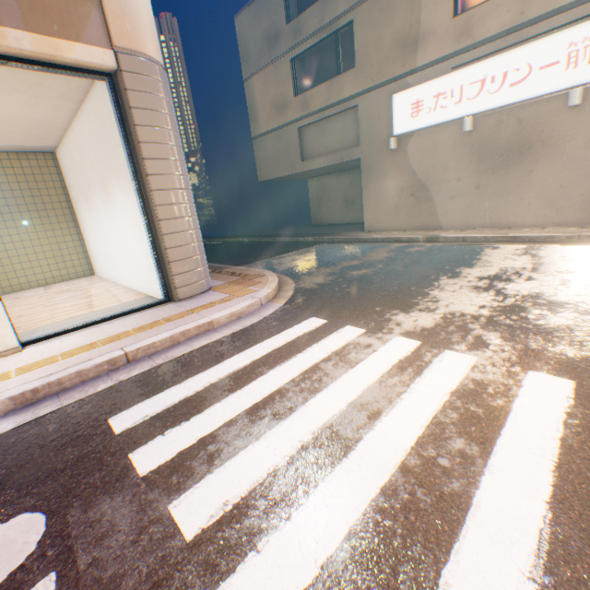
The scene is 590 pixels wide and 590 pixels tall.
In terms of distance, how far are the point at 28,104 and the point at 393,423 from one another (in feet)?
30.0

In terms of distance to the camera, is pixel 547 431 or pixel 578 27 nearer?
pixel 547 431

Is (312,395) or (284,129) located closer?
(312,395)

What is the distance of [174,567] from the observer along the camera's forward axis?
1689mm

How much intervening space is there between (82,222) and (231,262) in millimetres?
5499

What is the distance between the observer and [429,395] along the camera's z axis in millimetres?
2820

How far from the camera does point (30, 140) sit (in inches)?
340

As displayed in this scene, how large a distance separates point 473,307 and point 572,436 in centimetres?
271

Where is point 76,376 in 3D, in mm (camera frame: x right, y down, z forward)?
(-2787, 1043, 3771)

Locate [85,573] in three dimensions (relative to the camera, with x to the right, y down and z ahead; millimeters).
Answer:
(-1219, 1621, 1715)

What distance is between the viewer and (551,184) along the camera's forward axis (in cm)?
904

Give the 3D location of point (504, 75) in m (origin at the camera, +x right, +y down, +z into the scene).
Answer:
(6.34, -6.64, 8.91)

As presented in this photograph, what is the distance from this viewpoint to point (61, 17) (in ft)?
14.7

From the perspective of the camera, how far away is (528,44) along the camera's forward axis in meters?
8.38

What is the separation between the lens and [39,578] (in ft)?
5.65

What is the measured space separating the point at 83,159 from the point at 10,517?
890 cm

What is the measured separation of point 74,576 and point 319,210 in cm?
2153

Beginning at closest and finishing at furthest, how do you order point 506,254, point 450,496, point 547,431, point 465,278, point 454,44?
point 450,496, point 547,431, point 465,278, point 506,254, point 454,44

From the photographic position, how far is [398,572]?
154cm

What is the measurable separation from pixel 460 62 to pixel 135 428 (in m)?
13.3

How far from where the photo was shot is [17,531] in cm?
202

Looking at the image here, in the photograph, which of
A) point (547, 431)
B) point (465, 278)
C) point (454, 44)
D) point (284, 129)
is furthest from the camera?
point (284, 129)

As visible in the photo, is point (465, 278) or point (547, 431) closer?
point (547, 431)
